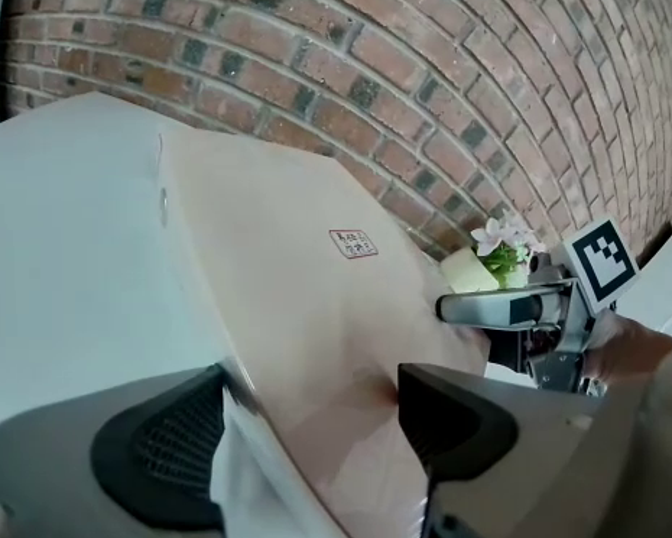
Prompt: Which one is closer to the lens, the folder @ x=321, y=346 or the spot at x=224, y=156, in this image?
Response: folder @ x=321, y=346

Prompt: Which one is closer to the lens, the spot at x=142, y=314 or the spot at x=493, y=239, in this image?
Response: spot at x=142, y=314

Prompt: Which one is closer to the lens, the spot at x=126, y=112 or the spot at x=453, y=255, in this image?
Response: spot at x=126, y=112

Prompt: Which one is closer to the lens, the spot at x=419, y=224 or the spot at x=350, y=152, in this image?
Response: spot at x=350, y=152

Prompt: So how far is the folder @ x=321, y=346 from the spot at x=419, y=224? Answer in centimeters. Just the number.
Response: 40.8

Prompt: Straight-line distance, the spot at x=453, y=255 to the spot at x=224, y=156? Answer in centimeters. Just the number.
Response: 44.0

